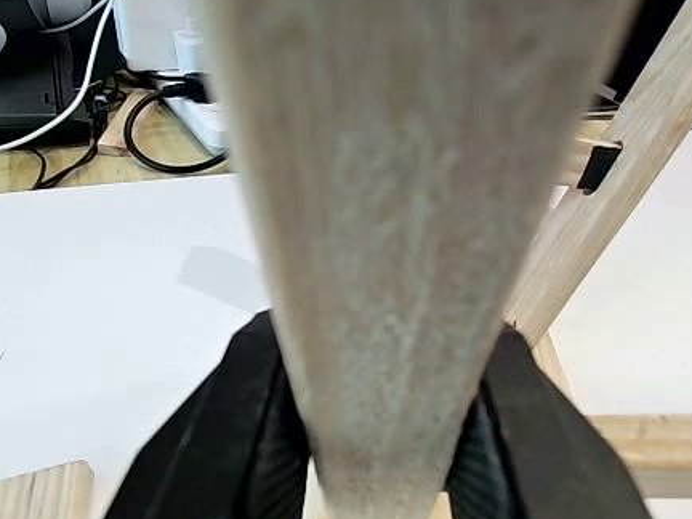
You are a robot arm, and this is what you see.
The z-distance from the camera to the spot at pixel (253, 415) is 6cm.
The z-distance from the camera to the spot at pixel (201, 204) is 39cm.
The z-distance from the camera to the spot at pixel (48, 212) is 35cm.
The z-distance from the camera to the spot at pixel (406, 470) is 7cm.
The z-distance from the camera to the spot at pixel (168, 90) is 48cm.
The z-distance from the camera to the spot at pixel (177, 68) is 50cm.
